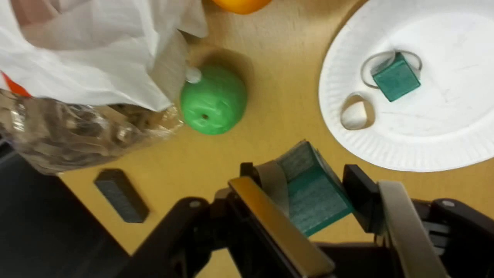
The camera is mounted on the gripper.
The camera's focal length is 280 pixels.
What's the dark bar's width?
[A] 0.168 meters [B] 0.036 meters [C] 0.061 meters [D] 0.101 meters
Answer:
C
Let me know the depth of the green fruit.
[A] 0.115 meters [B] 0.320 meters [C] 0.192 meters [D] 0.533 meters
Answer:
B
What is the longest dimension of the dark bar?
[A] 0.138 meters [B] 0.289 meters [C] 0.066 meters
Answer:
A
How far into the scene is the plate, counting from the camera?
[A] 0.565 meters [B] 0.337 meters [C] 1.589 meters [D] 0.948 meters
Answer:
B
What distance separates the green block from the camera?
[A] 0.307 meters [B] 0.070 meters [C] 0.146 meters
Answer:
C
